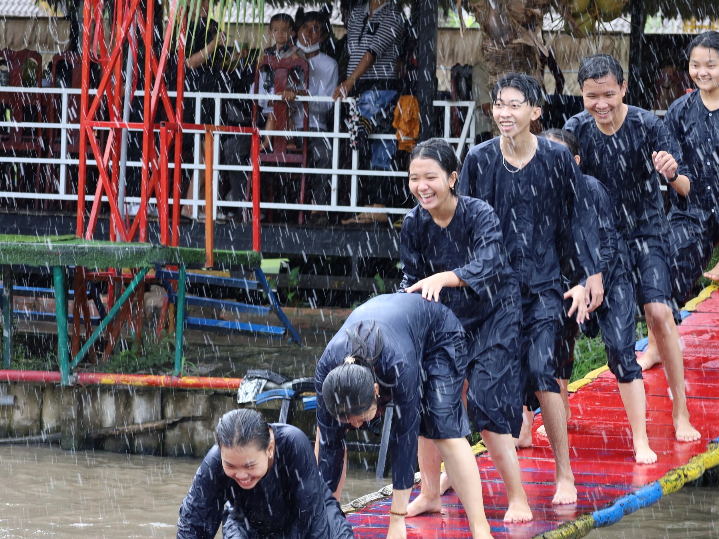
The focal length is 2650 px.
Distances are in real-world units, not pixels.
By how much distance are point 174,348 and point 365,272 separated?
4989mm

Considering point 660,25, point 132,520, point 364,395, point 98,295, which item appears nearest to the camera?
point 364,395

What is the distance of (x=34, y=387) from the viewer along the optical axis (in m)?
17.3

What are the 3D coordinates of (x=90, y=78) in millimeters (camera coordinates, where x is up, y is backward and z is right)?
(1648, -22901, -2316)

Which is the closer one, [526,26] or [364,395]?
[364,395]

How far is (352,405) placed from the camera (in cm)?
858

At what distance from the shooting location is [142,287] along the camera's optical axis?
18.4 metres

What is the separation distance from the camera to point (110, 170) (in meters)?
17.6

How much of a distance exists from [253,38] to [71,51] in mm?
7197

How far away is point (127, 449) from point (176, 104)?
92.3 inches

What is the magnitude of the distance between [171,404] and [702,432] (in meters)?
5.65

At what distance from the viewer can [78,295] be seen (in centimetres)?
1845

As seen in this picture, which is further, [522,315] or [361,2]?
[361,2]

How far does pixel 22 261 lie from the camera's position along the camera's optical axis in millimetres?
15917

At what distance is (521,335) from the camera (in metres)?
10.8

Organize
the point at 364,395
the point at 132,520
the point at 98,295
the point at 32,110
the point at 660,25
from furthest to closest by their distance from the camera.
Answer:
the point at 660,25 > the point at 32,110 > the point at 98,295 > the point at 132,520 > the point at 364,395

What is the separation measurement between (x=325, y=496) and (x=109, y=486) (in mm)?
7015

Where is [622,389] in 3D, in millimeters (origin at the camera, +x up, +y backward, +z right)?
(-533, -11732, 1166)

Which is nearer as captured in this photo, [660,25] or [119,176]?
[119,176]

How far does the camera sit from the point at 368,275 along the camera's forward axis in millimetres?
22956

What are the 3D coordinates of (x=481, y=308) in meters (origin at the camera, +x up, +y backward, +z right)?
(-0.15, -10.36, 0.48)

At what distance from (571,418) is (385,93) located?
23.4ft

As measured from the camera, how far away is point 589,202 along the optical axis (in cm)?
1093
